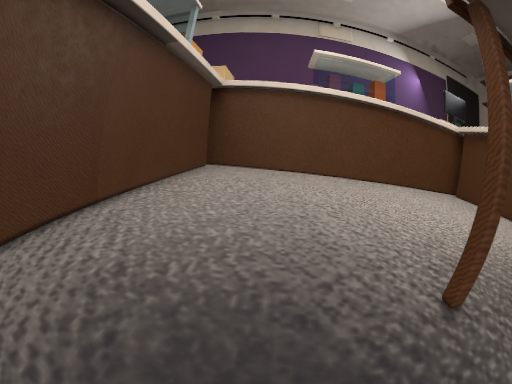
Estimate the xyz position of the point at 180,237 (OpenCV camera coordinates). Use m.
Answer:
(-0.229, 0.138, 0.571)

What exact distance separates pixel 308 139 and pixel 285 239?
1.787 m

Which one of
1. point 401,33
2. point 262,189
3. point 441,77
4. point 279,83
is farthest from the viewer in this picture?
point 441,77

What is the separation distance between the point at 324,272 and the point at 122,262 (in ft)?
1.646

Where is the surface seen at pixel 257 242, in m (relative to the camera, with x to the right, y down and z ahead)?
(0.005, 0.152, 0.594)

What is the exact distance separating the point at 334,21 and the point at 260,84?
110.86 inches

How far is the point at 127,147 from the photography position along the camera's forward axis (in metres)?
0.892

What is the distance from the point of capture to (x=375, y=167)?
214.5 cm

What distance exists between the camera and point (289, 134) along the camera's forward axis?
218.3 centimetres

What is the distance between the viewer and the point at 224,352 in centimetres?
22.8

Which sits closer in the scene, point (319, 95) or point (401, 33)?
point (319, 95)

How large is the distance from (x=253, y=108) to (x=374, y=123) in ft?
4.797

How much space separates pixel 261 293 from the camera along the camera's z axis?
14.71 inches

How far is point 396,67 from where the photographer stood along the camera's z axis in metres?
2.813

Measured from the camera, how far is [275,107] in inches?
83.82

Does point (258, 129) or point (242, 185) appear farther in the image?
point (258, 129)

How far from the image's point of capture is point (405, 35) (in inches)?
98.68

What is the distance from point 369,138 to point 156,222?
234.8 centimetres

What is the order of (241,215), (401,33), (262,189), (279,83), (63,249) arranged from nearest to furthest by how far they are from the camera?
(63,249) → (241,215) → (262,189) → (279,83) → (401,33)

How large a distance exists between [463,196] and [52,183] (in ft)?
12.627

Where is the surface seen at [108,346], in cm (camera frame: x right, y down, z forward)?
(-22.3, 23.4, 18.0)

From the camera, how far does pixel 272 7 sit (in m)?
2.807

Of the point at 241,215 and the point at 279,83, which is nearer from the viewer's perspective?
the point at 241,215
